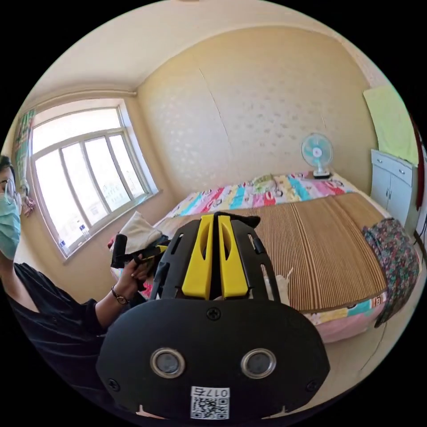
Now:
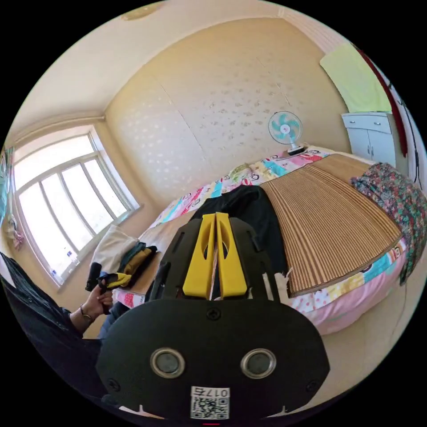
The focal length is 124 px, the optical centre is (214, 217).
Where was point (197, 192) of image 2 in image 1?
[218, 191]
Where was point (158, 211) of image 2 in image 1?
[176, 200]
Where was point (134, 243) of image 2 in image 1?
[158, 235]
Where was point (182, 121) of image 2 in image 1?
[218, 117]
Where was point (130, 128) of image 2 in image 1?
[162, 112]
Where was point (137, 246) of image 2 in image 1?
[160, 238]
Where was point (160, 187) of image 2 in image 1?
[182, 176]
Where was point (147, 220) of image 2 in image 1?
[162, 206]
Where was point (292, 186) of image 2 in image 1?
[313, 214]
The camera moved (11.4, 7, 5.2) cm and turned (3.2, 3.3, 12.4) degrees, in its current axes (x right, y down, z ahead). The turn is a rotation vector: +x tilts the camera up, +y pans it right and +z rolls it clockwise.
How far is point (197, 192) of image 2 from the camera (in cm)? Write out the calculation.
In image 1: (218, 191)
Lens distortion: small
Without the rotation = (218, 191) rotated by (-3.2, -3.3, -12.4) degrees = (206, 199)
Parallax in x = 206 - 197 = 9 px, too small to triangulate
Estimated depth ≈ 159.5 cm
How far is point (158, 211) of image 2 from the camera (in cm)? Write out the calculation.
In image 1: (176, 200)
Lens distortion: small
Without the rotation = (176, 200) rotated by (-3.2, -3.3, -12.4) degrees = (166, 216)
Parallax in x = 166 - 158 = 8 px, too small to triangulate
Estimated depth ≈ 203.3 cm
